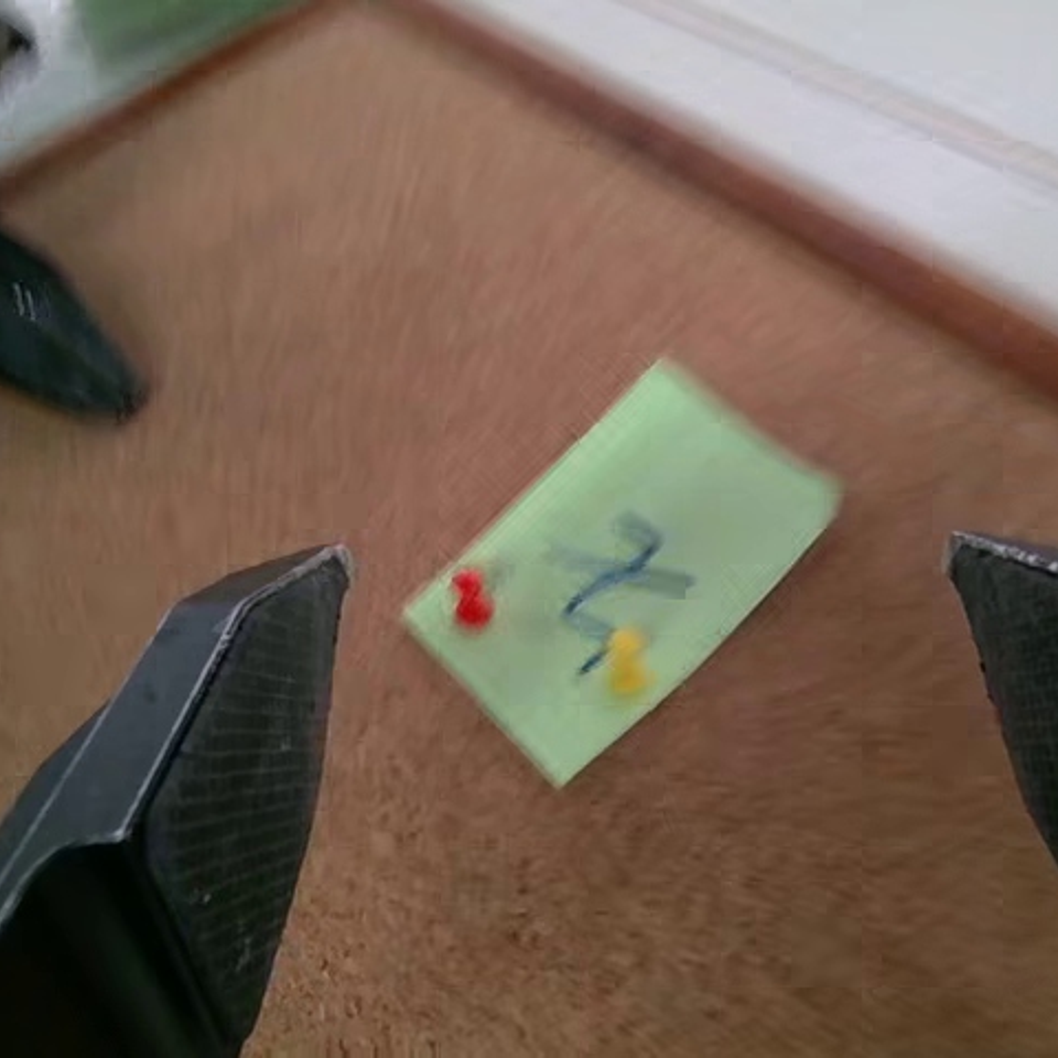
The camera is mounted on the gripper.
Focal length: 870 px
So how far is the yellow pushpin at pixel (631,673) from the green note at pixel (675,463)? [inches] 1.9 in
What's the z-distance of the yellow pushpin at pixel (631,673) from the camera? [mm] 161 mm
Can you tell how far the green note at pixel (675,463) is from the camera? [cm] 18.4 cm
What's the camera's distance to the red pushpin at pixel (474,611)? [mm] 172 mm
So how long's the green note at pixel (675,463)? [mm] 80 mm
